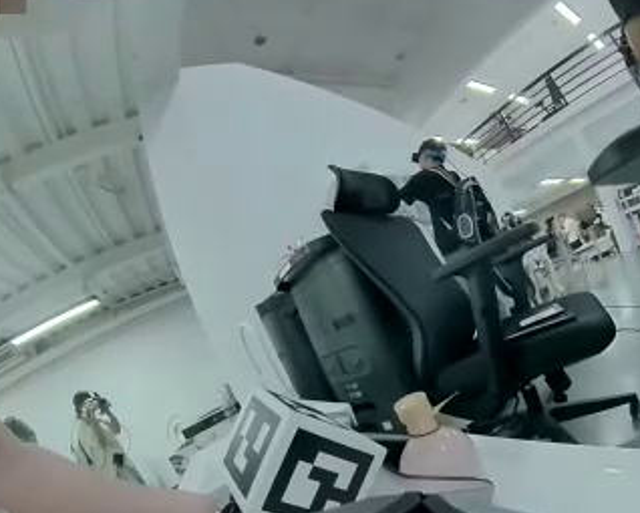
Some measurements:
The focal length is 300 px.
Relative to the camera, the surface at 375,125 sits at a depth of 331.3cm.
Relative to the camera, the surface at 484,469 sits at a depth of 19.2cm.
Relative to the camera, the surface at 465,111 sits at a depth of 612.1cm.
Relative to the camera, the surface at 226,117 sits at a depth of 271.9cm.
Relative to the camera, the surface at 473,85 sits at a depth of 576.0cm.
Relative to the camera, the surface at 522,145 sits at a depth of 480.8cm.
